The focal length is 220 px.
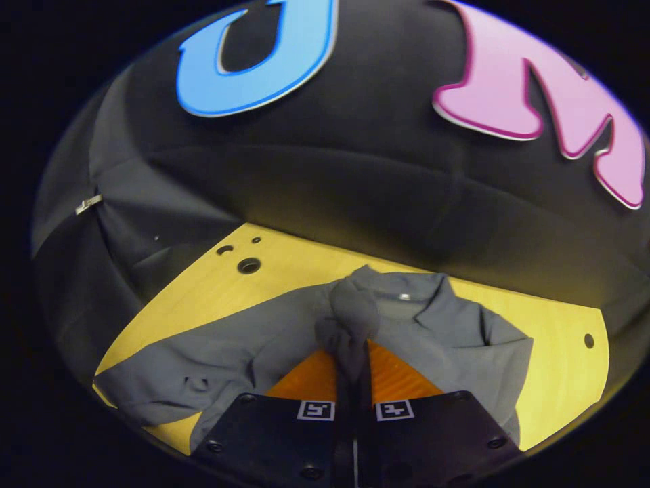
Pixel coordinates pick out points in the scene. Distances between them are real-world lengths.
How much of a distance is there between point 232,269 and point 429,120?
0.445 metres

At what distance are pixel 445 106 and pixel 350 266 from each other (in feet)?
1.149

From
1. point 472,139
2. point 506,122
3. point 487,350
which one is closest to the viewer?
point 506,122

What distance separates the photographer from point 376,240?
400mm

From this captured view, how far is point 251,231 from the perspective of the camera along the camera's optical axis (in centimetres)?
54.1

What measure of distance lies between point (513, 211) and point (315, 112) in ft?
0.986

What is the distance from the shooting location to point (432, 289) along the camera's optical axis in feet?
1.122

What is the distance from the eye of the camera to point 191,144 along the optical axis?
14.04 inches

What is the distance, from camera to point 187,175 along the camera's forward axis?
0.448 m

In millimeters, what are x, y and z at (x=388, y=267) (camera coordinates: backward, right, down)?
(-418, 128, 53)

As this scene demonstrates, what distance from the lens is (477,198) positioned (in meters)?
0.227

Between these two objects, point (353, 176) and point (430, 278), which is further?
point (430, 278)

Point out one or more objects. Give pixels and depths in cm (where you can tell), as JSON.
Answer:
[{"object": "table", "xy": [563, 379]}, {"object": "collar", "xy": [415, 294], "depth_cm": 33.8}]

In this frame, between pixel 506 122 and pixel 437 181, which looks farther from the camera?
pixel 437 181

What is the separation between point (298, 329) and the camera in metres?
0.276

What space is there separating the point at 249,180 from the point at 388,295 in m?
0.354

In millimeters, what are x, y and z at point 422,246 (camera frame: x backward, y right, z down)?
(-359, 174, 4)

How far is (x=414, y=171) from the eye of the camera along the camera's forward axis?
24.1 cm
